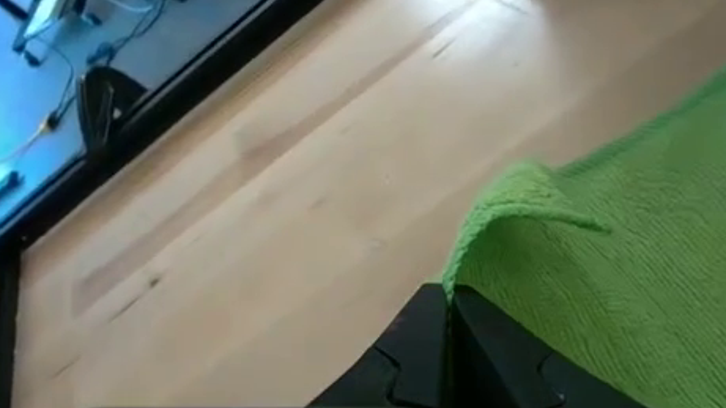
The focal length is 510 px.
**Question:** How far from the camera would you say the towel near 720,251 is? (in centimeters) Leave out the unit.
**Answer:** 15.1

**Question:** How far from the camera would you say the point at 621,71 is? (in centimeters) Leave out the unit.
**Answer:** 20.3

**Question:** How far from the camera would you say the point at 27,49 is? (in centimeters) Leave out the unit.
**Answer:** 373.7

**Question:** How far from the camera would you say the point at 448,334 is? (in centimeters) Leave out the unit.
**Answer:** 8.3

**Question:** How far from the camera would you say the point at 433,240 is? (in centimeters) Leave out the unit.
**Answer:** 21.5

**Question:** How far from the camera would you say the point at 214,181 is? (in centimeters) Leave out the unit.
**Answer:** 31.9

